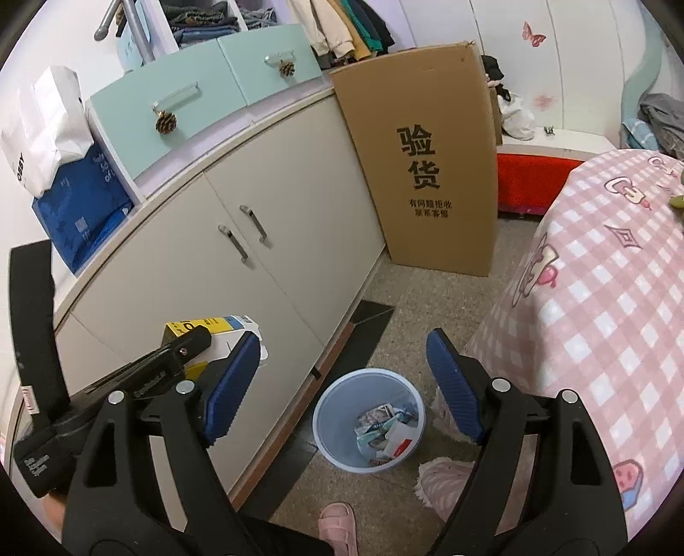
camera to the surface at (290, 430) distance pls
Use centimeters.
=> Roughly 75.0 centimeters
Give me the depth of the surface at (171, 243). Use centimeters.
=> Roughly 42.1 centimeters
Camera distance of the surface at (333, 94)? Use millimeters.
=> Roughly 724 millimeters
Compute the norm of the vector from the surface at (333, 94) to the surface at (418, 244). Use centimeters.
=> Roughly 63.6 centimeters
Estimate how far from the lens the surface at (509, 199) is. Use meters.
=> Roughly 1.006 meters
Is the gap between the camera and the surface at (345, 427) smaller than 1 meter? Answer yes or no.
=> Yes
